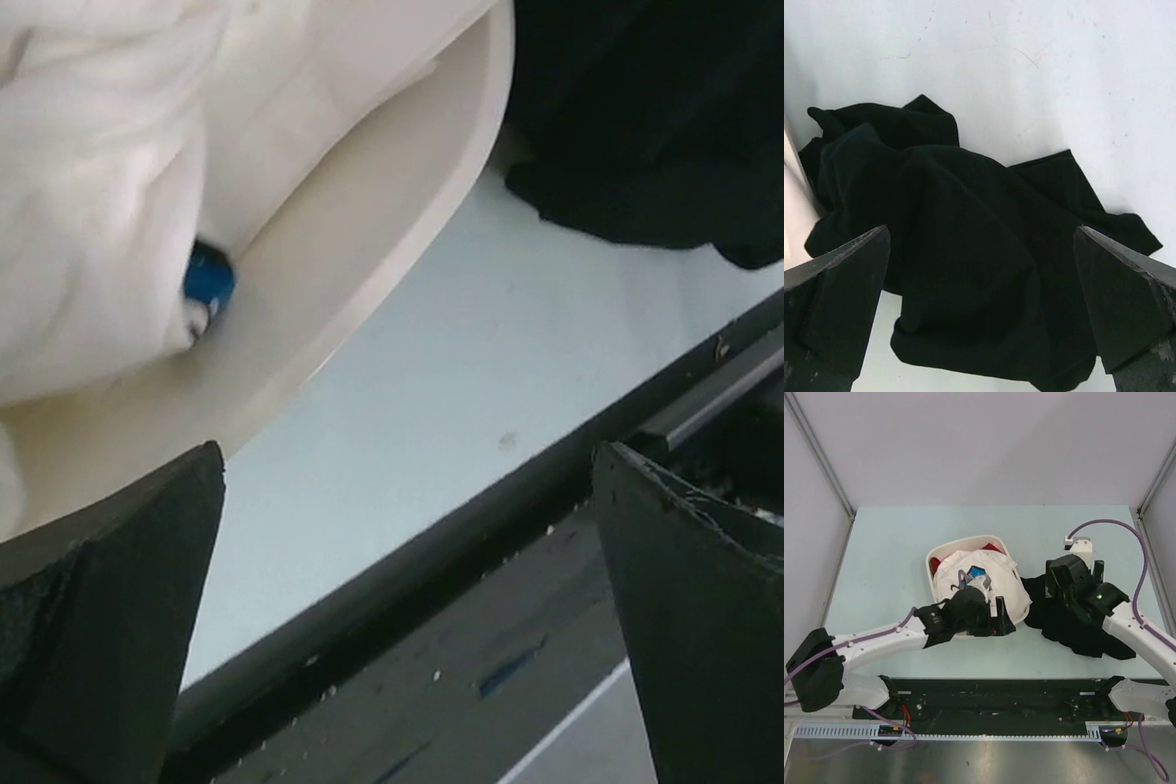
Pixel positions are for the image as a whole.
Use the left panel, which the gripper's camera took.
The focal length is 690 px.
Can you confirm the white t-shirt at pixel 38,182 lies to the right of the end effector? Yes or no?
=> no
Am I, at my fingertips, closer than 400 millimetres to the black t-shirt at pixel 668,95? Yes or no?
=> yes
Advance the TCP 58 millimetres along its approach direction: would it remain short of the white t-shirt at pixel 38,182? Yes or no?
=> no
